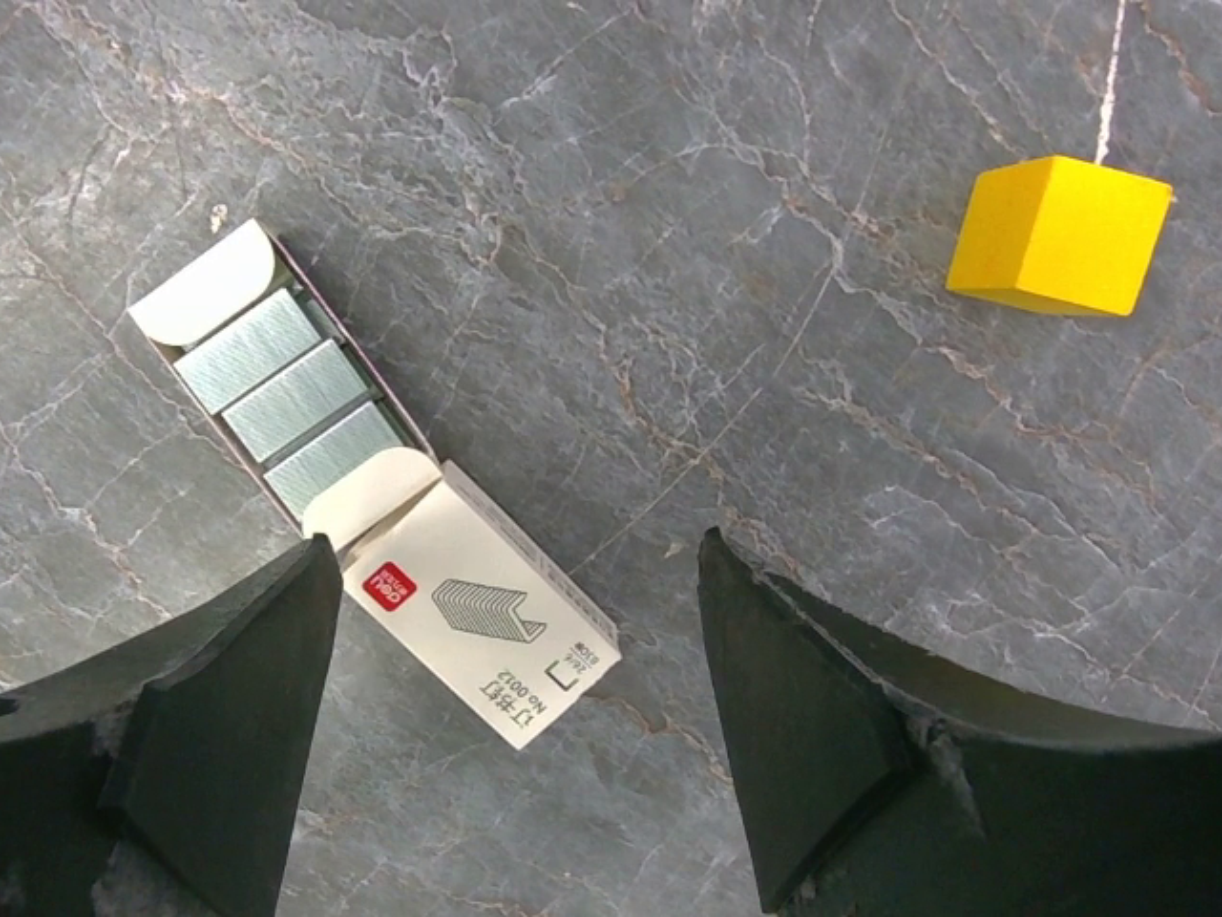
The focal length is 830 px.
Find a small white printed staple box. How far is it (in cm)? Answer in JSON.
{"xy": [459, 583], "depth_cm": 16.5}
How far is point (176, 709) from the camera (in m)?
0.081
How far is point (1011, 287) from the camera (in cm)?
15.8
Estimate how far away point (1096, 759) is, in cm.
4.6
